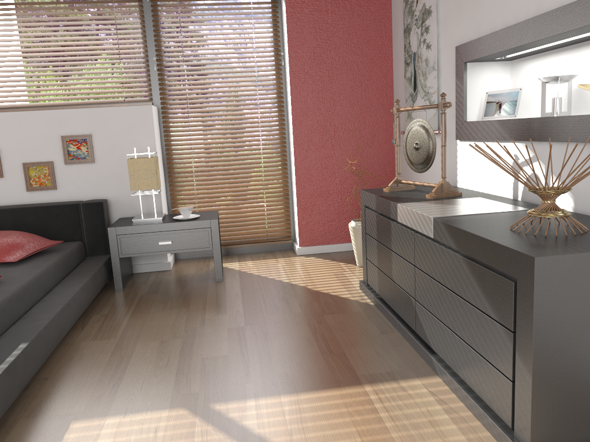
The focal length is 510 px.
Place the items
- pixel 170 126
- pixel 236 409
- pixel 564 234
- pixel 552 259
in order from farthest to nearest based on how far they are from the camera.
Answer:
1. pixel 170 126
2. pixel 236 409
3. pixel 564 234
4. pixel 552 259

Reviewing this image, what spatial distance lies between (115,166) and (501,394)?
2.97 m

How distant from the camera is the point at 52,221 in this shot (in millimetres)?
3448

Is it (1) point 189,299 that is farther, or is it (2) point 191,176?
(2) point 191,176

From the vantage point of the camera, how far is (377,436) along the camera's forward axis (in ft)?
5.28

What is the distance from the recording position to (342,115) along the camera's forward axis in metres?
3.90

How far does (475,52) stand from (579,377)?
1.78 meters

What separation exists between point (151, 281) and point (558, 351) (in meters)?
2.73

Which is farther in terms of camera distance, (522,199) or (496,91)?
(496,91)

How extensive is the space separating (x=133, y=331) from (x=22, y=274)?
2.16ft

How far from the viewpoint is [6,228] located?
11.2 feet

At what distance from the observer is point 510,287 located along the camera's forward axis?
1444 millimetres

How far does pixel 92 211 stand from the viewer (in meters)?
3.47

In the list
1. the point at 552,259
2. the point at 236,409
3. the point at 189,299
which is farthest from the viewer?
the point at 189,299

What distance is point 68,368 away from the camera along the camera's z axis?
7.30 feet

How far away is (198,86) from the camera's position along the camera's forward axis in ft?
12.8

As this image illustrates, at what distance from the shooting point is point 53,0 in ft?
12.2

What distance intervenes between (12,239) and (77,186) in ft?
2.39

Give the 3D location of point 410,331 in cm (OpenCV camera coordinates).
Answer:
(52, 49, 229)

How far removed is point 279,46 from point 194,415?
2.95 meters

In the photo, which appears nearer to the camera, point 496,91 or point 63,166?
point 496,91

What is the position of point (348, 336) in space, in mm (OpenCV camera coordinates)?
(249, 543, 2389)

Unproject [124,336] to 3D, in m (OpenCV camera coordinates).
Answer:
(-0.85, 0.58, 2.55)
